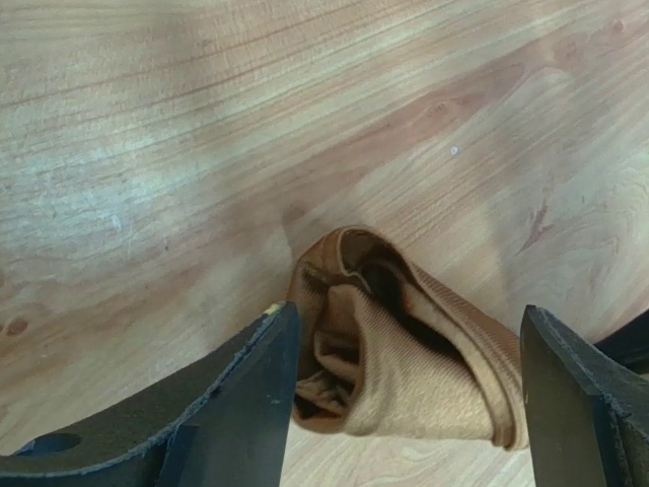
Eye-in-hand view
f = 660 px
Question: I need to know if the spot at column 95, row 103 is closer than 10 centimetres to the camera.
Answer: No.

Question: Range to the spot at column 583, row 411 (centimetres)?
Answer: 9.0 centimetres.

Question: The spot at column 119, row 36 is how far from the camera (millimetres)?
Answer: 154 millimetres.

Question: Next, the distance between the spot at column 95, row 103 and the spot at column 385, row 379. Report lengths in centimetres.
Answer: 9.4 centimetres.

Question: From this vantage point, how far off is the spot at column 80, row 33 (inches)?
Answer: 5.9 inches.

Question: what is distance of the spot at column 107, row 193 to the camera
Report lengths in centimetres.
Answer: 15.4 centimetres.

